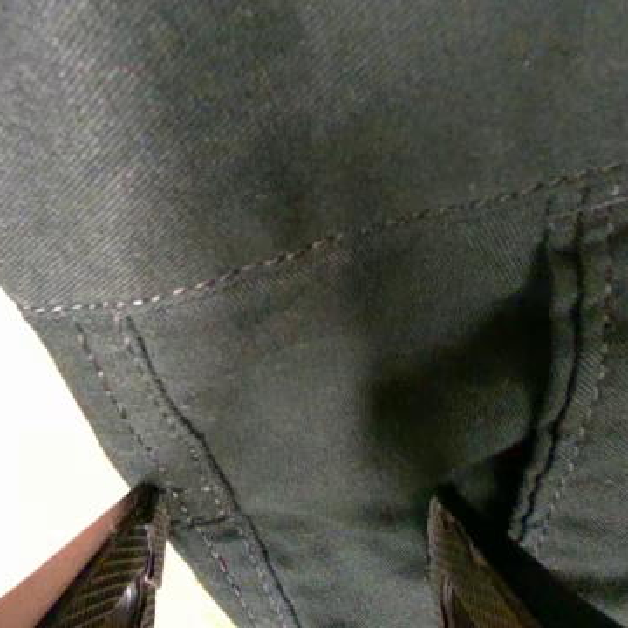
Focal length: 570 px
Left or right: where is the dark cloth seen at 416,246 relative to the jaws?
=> Right
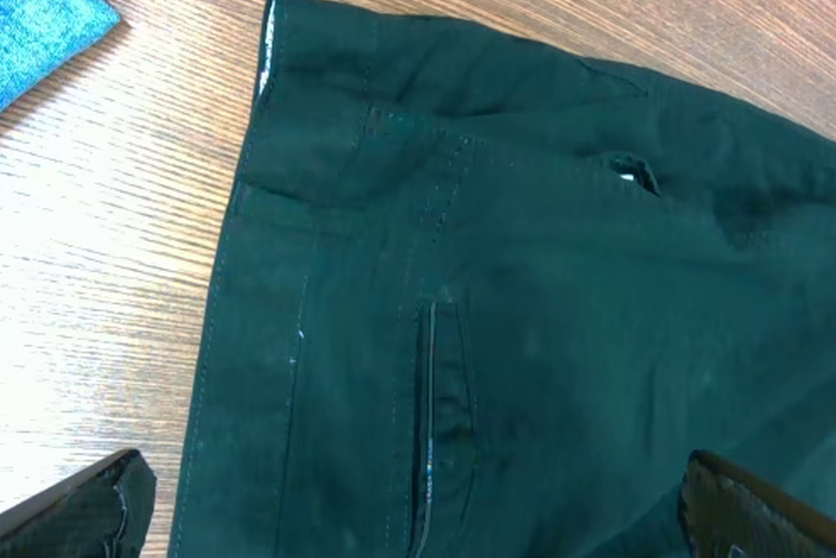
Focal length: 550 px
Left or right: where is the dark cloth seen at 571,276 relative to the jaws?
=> Right
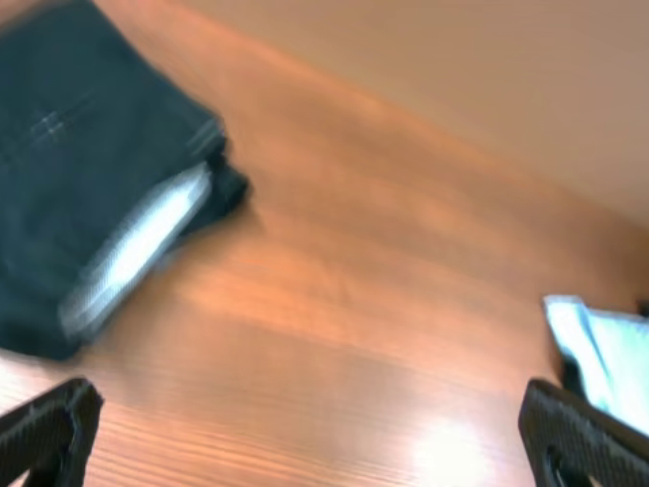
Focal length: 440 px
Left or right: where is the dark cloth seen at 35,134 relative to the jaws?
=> Left
